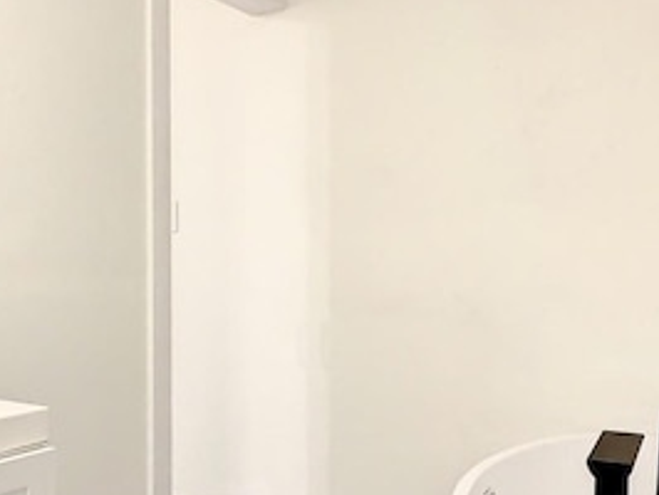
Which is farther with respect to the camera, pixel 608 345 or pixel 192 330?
pixel 192 330

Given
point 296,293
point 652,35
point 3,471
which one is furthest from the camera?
point 296,293

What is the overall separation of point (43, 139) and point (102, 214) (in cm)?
29

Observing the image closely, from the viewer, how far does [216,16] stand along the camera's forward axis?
3.65 meters

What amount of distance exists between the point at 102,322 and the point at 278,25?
1542 millimetres

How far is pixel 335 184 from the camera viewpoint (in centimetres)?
342

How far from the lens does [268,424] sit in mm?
3562

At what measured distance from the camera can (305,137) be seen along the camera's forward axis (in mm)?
3475

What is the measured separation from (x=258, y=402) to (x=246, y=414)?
0.08 m

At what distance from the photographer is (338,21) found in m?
3.42

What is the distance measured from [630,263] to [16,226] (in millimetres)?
1900

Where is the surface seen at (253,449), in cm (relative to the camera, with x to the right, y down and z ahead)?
(-31, 81, 360)

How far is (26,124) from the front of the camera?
225cm

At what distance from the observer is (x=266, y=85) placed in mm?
3551

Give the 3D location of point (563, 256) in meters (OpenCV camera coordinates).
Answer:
(0.75, 0.03, 3.08)

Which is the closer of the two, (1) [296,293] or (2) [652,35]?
(2) [652,35]

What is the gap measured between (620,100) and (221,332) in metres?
1.72

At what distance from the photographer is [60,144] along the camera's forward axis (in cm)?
236

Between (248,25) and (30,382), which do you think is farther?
(248,25)

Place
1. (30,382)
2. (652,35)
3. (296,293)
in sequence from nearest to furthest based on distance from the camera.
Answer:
1. (30,382)
2. (652,35)
3. (296,293)

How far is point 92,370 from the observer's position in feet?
8.07

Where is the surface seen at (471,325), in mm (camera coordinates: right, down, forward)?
(481, 272, 3200)

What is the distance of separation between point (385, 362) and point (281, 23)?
1351 mm
